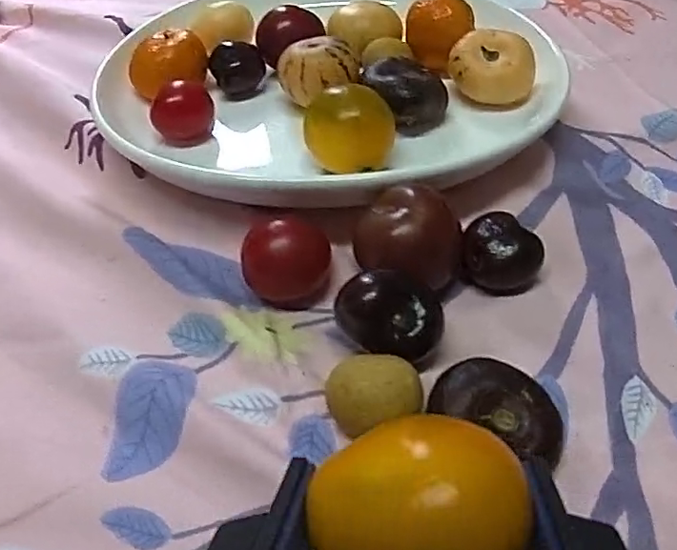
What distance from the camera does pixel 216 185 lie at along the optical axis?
22.2 centimetres

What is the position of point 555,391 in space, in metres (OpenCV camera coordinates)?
(0.072, 0.039, 0.184)

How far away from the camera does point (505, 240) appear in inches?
8.24

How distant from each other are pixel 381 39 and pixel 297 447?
0.231 m

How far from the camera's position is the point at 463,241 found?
215 mm

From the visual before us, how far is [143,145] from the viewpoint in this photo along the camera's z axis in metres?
0.271

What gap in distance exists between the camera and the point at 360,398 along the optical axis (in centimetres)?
16.4

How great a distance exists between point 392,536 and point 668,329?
6.41 inches

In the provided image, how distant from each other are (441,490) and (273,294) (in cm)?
12.7

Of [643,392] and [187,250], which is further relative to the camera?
[187,250]

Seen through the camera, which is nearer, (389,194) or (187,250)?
(389,194)

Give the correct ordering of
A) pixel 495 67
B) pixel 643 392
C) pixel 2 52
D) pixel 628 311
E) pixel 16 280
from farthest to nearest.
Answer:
pixel 2 52
pixel 495 67
pixel 16 280
pixel 628 311
pixel 643 392

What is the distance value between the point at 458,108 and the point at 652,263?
0.133 metres

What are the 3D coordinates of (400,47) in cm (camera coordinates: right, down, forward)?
(3.2, -12.7, 30.7)

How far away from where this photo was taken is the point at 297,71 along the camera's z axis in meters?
0.276

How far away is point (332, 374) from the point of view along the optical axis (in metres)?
0.175

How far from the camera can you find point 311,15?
314 millimetres

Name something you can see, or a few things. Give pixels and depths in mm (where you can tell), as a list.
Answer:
- orange-yellow fruit (418, 521): 90 mm
- white plate (260, 166)
